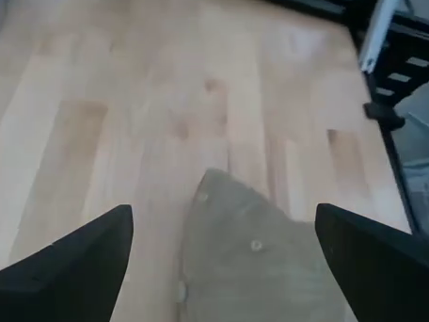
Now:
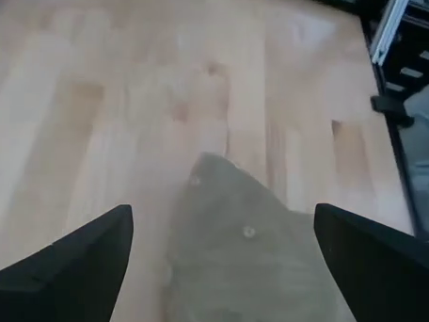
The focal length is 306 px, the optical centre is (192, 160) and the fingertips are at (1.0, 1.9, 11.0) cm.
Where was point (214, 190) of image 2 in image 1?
[220, 205]
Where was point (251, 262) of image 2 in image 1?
[260, 274]
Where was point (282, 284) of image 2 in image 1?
[291, 295]
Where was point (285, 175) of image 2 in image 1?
[286, 184]
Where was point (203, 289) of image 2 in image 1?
[216, 303]
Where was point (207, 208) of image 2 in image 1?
[215, 223]
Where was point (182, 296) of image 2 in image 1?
[197, 310]
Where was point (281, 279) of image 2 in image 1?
[290, 290]
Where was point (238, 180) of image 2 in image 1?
[242, 194]
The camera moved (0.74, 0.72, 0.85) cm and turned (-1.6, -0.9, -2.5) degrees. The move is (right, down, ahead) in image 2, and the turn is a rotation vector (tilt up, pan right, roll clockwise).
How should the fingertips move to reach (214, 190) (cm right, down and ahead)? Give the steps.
Same point in image 1: (220, 205)
Lens distortion: small, but the shift is too small to rely on once the turn is undone
Estimated depth ≈ 22.8 cm
Right of the camera = (x - centre x) · depth / focal length = (214 - 192) · 22.8 / 306 = 1.6 cm
Down from the camera = (y - centre y) · depth / focal length = (190 - 160) · 22.8 / 306 = 2.2 cm
From the fingertips = (right, down, depth) - fingertips = (1.6, 2.2, 22.8) - (1.0, 1.9, 11.0) = (0.6, 0.3, 11.8) cm
Between the fingers? no
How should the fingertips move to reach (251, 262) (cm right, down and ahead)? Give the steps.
Same point in image 1: (260, 274)
Lens distortion: small
With the camera's turn undone = (260, 274) rotated by (1.6, 0.9, 2.5) degrees = (260, 268)
Shift in x = 260 - 251 = 9 px, too small to triangulate
Estimated depth ≈ 19.5 cm
Right of the camera = (x - centre x) · depth / focal length = (251 - 192) · 19.5 / 306 = 3.8 cm
Down from the camera = (y - centre y) · depth / focal length = (262 - 160) · 19.5 / 306 = 6.5 cm
From the fingertips = (right, down, depth) - fingertips = (3.8, 6.5, 19.5) - (1.0, 1.9, 11.0) = (2.8, 4.6, 8.5) cm
Between the fingers? no
